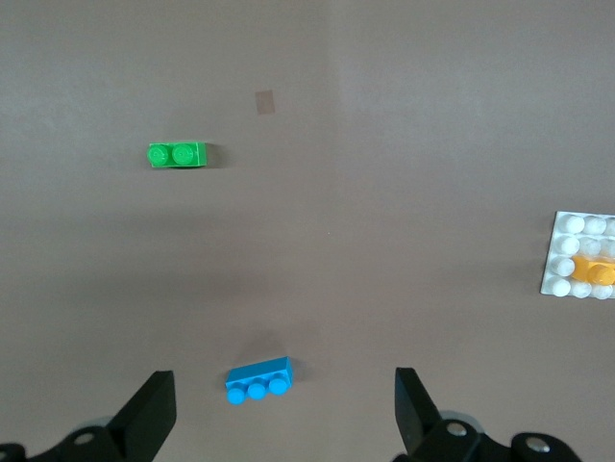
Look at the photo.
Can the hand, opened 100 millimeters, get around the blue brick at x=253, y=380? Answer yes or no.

yes

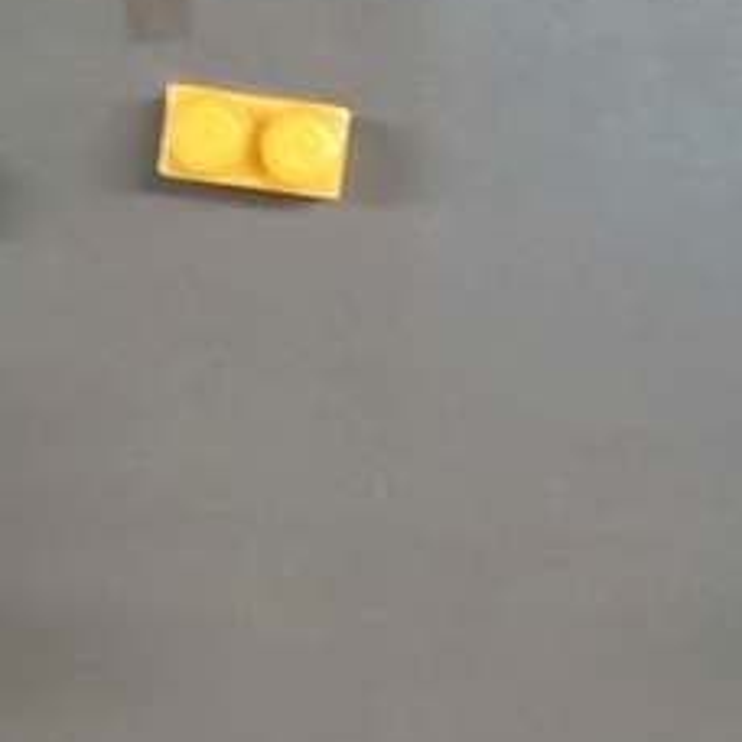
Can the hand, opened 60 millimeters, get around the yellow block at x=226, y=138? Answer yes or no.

yes

